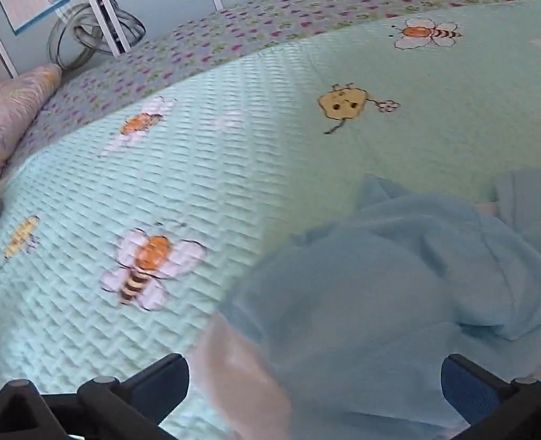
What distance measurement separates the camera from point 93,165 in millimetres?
673

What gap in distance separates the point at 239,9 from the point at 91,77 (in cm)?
59.3

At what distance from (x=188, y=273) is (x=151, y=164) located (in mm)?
263

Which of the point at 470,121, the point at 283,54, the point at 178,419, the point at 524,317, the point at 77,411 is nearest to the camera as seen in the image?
the point at 77,411

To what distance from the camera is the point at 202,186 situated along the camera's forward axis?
493 millimetres

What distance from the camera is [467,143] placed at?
0.402 m

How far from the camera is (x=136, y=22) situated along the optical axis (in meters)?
2.117

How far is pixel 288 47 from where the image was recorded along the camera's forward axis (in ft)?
2.547

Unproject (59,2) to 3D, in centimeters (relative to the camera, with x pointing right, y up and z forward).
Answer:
(-131.4, 135.0, 188.4)

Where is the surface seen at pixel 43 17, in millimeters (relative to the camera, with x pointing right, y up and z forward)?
(-1434, 1288, 1907)

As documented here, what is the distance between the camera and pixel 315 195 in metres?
0.413

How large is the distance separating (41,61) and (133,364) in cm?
250.4

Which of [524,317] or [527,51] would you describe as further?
[527,51]

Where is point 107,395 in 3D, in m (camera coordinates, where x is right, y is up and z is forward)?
(-0.041, -0.041, 0.083)

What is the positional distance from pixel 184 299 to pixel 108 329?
0.094 metres

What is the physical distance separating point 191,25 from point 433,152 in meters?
1.235

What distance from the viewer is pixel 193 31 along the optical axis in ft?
4.042

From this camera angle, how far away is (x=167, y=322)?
0.355m

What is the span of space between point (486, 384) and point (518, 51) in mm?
670

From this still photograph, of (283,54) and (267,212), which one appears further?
(283,54)

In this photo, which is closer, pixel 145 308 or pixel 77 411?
pixel 77 411

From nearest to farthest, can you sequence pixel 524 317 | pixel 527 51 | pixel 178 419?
1. pixel 524 317
2. pixel 178 419
3. pixel 527 51

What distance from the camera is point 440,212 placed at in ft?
1.012
